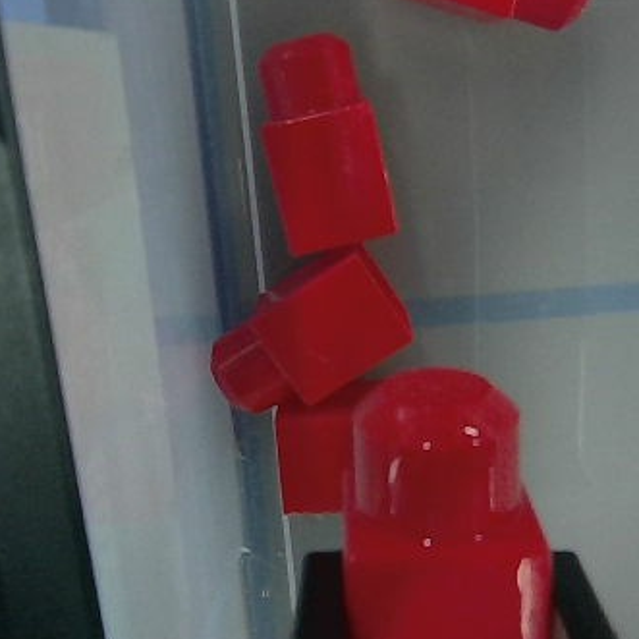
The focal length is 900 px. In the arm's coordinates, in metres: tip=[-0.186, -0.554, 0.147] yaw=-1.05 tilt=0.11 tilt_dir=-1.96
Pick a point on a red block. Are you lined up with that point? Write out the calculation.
Red block: at (433, 572)
Where the gripper would land: (439, 606)
Offset right in the image ≈ -0.003 m
Offset up in the image ≈ 0.018 m
Image right, in the arm's axes = (cos(yaw), sin(yaw)) = (cos(-1.05), sin(-1.05)) = (0.498, -0.867)
Image up, in the arm's axes = (-sin(yaw), cos(yaw)) = (0.867, 0.498)
Move = offset right × image right + offset up × image up = -0.003 × (0.498, -0.867) + 0.018 × (0.867, 0.498) = (0.014, 0.012) m
Goal = tip + move = (-0.186, -0.554) + (0.014, 0.012) = (-0.172, -0.542) m
Length of the move = √(0.014² + 0.012²) = 0.018 m
Lined up (within 0.02 m)? 0.018 < 0.02, so yes
